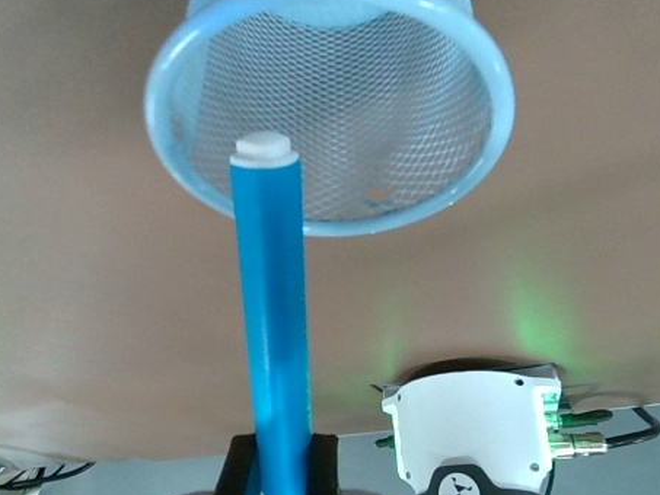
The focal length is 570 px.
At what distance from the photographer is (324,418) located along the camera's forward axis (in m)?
0.742

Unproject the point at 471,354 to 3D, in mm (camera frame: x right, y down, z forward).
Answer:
(132, 101, 528)

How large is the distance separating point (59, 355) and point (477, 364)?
16.42 inches

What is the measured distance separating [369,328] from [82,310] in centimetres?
24.0

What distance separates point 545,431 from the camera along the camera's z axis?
1.755 ft

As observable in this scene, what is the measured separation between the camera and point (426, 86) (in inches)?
7.00

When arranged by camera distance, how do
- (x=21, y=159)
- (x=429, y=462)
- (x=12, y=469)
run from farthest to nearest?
(x=12, y=469)
(x=429, y=462)
(x=21, y=159)

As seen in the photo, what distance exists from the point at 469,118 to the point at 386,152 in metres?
0.039

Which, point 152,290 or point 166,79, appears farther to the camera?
point 152,290

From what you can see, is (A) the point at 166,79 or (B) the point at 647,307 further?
(B) the point at 647,307

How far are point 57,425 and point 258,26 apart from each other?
799mm

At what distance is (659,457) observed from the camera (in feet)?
2.187

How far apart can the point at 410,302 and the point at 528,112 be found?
0.666ft

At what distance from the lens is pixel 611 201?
32.1 centimetres

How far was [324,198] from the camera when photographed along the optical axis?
0.183 metres

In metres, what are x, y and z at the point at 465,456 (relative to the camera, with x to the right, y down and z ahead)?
(0.122, 0.189, 0.506)

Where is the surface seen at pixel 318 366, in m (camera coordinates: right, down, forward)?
(-0.012, 0.120, 0.565)

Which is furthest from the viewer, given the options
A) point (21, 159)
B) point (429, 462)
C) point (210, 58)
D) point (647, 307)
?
point (429, 462)

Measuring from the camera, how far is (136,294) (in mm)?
433

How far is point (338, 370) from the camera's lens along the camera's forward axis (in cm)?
57.6

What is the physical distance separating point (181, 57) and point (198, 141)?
0.042 meters

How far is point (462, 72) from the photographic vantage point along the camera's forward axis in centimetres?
15.0

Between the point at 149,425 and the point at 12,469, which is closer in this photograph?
the point at 149,425
